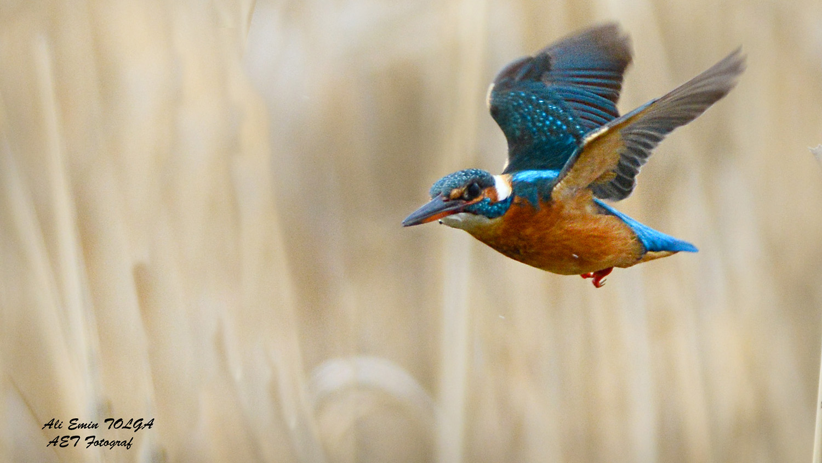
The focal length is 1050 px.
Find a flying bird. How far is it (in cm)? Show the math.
Pixel: (573, 159)
Endpoints: (489, 243), (738, 49)
Size in pixels = sqrt((738 - 489)**2 + (243 - 49)**2) = 316 px
Real size ~ 14.5 cm
Distance = focal length * real size / size in pixels = 1050 * 14.5 / 316 = 48.2 cm
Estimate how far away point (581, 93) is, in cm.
62.3
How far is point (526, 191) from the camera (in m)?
0.483
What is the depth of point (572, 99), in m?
0.630
